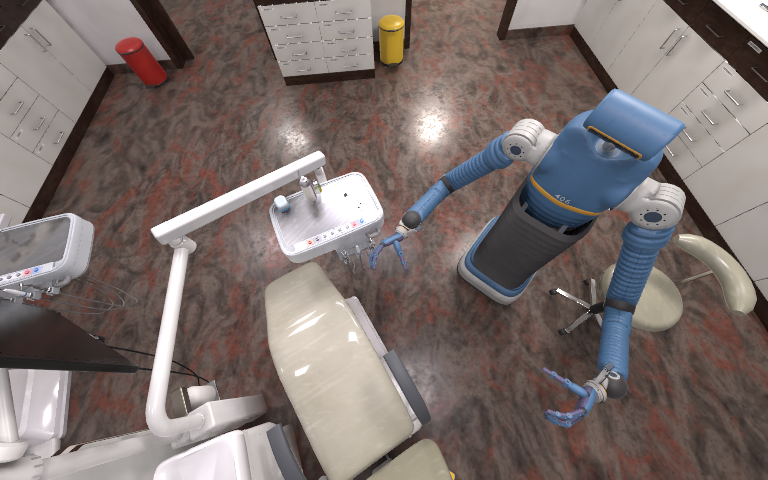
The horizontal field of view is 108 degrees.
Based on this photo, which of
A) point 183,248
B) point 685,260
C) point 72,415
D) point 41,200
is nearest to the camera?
point 183,248

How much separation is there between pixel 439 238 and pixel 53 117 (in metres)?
3.437

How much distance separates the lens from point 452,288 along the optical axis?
6.264 feet

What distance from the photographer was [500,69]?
114.44 inches

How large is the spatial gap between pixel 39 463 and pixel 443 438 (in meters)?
1.551

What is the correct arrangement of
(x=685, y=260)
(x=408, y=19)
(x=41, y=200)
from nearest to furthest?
1. (x=685, y=260)
2. (x=41, y=200)
3. (x=408, y=19)

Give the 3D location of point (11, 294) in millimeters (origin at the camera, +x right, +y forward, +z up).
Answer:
(-1725, 1295, -252)

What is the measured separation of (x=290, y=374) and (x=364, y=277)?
83.3 cm

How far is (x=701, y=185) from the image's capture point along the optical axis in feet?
6.564

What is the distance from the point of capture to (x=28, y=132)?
222.1 cm

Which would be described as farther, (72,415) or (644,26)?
(644,26)

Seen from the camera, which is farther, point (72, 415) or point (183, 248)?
point (72, 415)

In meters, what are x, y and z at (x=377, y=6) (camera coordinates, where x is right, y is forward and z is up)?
(-0.064, 2.737, 2.285)

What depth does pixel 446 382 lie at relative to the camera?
1662 millimetres

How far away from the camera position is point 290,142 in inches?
100.12

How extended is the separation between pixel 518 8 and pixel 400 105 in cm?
162.9

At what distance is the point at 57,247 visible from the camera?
1.327 m

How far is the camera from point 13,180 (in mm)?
2099

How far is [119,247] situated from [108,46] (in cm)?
226.7

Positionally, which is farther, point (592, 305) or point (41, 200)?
point (41, 200)

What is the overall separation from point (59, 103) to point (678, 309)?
4.665 metres

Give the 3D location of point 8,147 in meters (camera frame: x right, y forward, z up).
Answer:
(-2.805, 2.089, 0.691)

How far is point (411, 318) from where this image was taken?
6.003ft
